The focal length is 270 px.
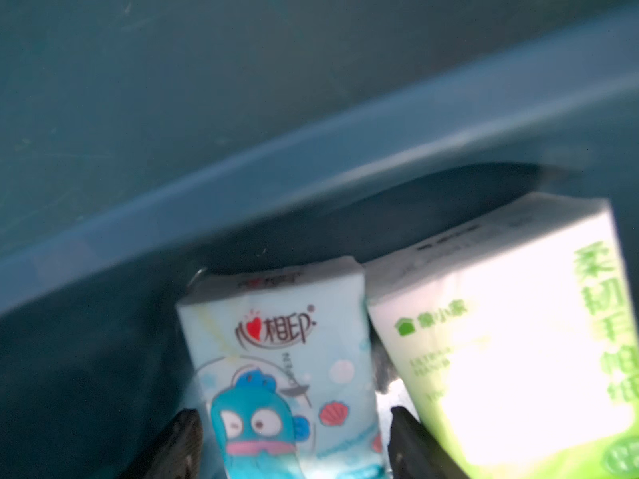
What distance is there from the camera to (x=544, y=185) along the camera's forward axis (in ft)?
0.292

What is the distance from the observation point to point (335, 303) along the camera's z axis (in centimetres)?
7.9

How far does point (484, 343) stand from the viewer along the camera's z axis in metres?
0.072

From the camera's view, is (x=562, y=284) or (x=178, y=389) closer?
(x=562, y=284)

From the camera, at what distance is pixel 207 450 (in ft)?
0.346

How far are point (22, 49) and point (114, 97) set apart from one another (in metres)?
0.034

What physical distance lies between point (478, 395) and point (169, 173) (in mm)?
115

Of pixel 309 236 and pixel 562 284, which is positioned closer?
pixel 562 284

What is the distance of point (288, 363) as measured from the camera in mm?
81

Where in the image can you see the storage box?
(208, 186)

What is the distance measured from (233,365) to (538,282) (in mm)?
87

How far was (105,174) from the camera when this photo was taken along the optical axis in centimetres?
9.2

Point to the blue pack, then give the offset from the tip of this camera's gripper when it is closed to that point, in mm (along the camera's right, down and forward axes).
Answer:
[277, 351], offset (-5, -24, -10)

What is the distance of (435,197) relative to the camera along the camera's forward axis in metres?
0.090

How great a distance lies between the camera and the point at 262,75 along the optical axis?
8.5 centimetres

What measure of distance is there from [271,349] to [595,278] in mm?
85

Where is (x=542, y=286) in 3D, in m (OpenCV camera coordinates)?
(0.054, 0.011, 0.071)

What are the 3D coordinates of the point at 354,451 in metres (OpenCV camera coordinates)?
(0.011, 0.066, 0.087)
